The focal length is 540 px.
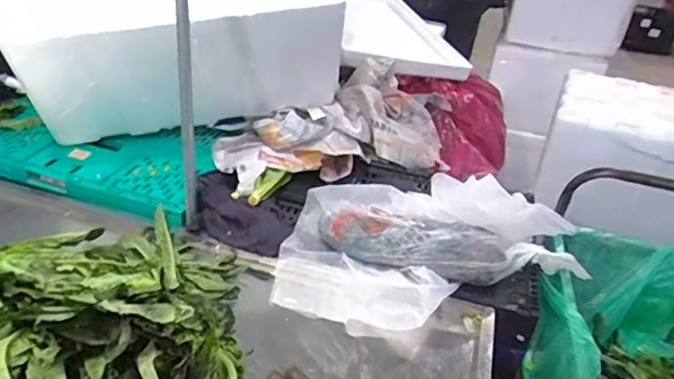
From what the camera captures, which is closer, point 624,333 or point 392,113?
point 624,333

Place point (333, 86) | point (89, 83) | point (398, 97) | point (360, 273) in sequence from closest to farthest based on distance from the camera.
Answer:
point (360, 273), point (89, 83), point (333, 86), point (398, 97)

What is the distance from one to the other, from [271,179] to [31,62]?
46.5 cm

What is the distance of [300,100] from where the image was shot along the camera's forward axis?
117.7 cm

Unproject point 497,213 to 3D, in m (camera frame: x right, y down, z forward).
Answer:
(0.276, 0.041, 0.933)

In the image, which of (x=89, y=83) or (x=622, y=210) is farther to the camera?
(x=622, y=210)

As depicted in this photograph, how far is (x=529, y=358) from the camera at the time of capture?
0.881 metres

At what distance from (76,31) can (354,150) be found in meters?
0.570

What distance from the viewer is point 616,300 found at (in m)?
1.040

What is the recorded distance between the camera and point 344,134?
116.8cm

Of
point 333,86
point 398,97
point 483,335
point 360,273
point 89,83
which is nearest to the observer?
point 483,335

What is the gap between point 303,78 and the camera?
112.7cm

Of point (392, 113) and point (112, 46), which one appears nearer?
point (112, 46)

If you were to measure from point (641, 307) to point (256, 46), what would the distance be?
0.879 meters

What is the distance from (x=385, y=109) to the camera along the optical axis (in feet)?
4.257

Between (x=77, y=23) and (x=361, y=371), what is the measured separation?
74.2cm

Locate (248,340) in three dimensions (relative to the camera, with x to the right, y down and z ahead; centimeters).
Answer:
(-12.7, 21.7, 78.2)

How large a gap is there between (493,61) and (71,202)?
1.929 m

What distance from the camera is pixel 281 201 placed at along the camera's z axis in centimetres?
108.6

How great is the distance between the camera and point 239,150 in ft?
3.676

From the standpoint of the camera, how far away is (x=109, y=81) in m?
1.029

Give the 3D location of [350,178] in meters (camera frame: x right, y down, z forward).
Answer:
(0.029, -0.024, 1.190)

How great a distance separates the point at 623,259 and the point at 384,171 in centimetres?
50.5
